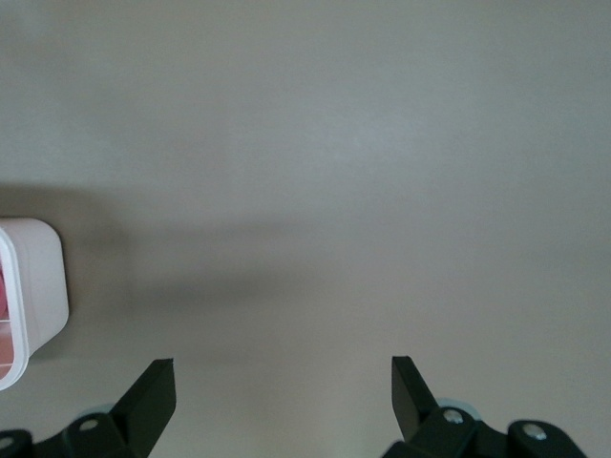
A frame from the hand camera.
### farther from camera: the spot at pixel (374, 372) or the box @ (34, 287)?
the spot at pixel (374, 372)

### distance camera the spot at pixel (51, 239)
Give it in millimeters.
553 mm

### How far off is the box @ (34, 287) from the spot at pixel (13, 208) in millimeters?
168 mm

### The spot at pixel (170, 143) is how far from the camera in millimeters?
564 mm

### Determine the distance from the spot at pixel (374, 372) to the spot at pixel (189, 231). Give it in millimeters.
387 mm

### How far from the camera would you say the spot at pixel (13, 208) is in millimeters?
577 mm

